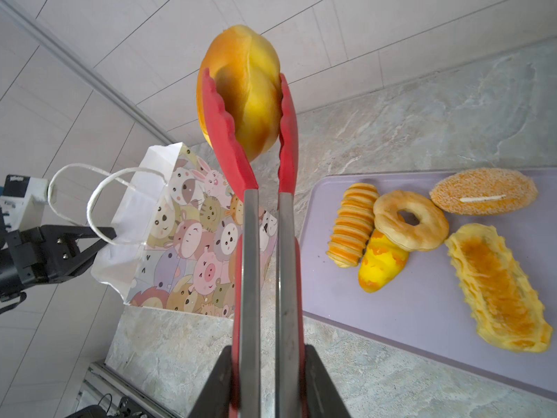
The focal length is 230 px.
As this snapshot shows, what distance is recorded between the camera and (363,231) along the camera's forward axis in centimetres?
39.9

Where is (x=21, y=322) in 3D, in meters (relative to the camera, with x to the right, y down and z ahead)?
(-0.643, 0.262, 0.537)

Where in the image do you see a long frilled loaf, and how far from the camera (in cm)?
(495,289), 28.1 cm

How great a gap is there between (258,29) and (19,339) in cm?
89.0

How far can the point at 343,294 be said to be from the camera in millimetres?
400

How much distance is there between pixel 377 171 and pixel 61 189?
81.1cm

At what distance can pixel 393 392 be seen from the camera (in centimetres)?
31.5

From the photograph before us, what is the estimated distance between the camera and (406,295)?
0.356 metres

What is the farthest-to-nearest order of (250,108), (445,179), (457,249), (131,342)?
(131,342)
(445,179)
(457,249)
(250,108)

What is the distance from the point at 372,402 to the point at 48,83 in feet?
3.243

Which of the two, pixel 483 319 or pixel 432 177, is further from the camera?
pixel 432 177

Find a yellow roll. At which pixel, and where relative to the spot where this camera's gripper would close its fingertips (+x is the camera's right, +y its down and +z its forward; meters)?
(382, 267), offset (0.162, 0.028, 0.268)

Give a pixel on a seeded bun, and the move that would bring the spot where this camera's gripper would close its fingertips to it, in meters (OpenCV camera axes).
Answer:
(483, 192), offset (0.277, -0.077, 0.236)

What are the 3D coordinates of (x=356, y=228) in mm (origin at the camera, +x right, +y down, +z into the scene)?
(130, 34, 400)

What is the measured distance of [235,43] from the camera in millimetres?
134

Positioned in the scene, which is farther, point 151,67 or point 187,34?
point 151,67

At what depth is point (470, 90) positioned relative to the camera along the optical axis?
452 millimetres

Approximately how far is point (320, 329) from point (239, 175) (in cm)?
36.2

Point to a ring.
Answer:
(411, 220)

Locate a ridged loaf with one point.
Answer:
[353,224]

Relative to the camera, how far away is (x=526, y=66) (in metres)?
0.424

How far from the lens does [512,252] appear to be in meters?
0.323
